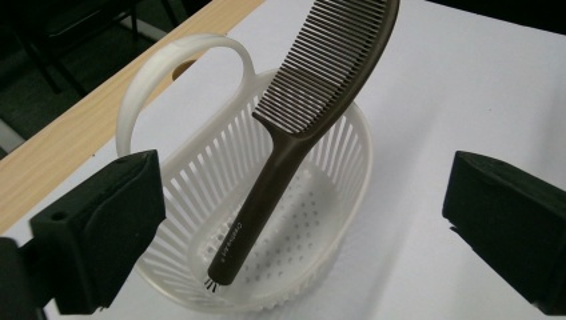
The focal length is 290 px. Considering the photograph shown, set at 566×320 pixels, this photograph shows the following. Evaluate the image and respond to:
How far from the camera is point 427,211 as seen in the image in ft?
0.75

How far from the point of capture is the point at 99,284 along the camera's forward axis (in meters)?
0.06

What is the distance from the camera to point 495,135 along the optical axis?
266mm

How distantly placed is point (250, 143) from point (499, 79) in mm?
280

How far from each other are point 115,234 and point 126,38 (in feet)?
5.60

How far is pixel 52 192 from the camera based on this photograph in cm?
24.9

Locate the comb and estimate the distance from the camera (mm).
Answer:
(301, 127), 169 mm

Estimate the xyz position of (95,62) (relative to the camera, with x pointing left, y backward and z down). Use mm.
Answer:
(891, -1364, -467)

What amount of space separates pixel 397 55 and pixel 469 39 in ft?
0.31

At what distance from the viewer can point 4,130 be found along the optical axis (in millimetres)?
1135

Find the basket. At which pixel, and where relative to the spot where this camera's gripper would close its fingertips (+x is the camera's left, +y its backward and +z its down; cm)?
(200, 180), offset (6.4, -8.1, 1.2)

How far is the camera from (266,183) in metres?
0.17

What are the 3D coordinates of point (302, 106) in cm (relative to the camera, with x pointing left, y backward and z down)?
(-1.1, -17.0, -3.2)

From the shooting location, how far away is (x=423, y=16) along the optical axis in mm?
365

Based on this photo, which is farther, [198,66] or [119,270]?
[198,66]

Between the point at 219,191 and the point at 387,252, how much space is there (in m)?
0.13

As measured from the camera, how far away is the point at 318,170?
236 millimetres

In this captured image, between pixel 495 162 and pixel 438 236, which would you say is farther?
pixel 438 236

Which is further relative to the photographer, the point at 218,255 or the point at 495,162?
the point at 218,255
